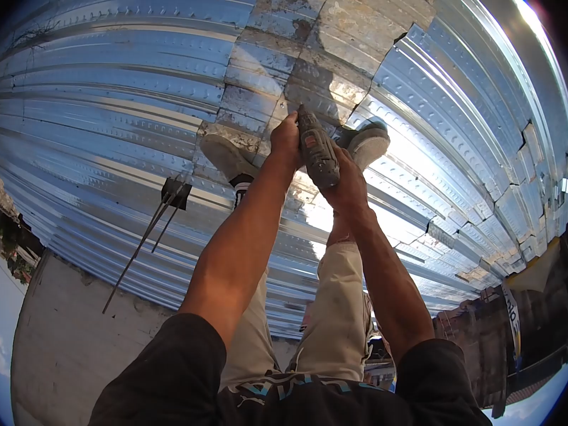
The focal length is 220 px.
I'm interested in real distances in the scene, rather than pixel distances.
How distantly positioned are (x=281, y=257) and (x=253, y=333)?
2.454ft

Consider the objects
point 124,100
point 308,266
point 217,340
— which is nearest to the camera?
point 217,340

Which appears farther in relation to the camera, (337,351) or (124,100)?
(124,100)

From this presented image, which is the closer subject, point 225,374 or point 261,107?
point 225,374

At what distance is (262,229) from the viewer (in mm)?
302

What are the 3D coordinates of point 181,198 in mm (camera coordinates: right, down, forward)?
(-428, -66, 843)

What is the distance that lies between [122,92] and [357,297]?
0.965m

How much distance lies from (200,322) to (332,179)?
0.881ft

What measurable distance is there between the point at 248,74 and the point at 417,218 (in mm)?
877

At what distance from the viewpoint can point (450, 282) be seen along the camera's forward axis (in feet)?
4.158

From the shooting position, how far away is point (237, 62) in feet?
1.489

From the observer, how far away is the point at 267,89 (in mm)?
509

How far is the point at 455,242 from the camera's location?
0.929m

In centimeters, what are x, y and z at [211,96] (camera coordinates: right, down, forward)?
(-21.8, -36.0, 57.5)

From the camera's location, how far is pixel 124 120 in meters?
0.575

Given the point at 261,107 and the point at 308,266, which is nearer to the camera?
the point at 261,107

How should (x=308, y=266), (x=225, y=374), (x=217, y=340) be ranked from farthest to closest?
(x=308, y=266) → (x=225, y=374) → (x=217, y=340)

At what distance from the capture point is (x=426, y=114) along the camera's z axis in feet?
1.679

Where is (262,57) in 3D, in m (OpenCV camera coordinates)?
(-0.047, -0.388, 0.439)

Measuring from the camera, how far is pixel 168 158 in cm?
76.5

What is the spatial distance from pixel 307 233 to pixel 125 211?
0.983 metres

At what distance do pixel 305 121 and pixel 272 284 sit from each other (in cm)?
131.6

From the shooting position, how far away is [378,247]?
30.9 centimetres
